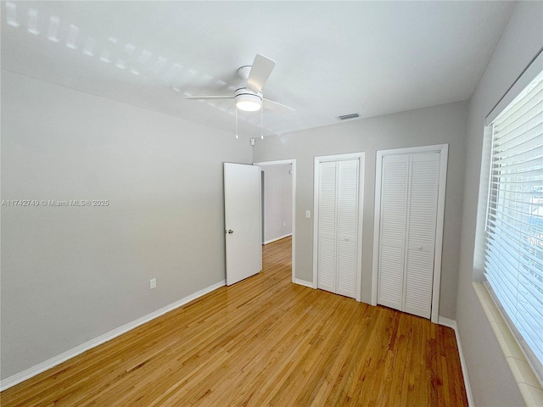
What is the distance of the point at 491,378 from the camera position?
47.4 inches

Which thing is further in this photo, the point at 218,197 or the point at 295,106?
the point at 218,197

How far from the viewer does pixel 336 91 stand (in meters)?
2.10

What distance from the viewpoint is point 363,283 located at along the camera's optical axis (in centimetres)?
303

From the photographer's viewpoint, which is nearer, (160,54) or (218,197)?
(160,54)

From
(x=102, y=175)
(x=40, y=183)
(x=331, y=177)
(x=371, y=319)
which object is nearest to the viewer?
(x=40, y=183)

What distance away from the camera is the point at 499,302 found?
132cm

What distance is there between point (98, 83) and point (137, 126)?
58cm

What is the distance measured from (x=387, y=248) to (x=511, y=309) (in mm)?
1711

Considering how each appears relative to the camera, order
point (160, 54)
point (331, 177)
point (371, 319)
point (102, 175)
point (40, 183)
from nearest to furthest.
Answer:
point (160, 54) → point (40, 183) → point (102, 175) → point (371, 319) → point (331, 177)

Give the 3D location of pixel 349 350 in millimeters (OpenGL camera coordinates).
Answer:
(766, -1453, -2168)

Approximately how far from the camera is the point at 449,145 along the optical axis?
2.38 meters

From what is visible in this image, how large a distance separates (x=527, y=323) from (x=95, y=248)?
3.15m

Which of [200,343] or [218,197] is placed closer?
[200,343]

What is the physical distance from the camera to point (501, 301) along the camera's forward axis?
1286 mm

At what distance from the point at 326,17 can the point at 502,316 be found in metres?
1.94

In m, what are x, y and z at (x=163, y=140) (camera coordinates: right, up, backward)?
(-1.35, 0.79, -2.73)

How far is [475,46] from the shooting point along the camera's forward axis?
141cm

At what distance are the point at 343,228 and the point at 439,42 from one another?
2249mm

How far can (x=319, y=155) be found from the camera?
3.30m

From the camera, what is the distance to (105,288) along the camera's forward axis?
2299 mm

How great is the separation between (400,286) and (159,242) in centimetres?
308

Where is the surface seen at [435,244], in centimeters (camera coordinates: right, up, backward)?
(187, -47, -251)
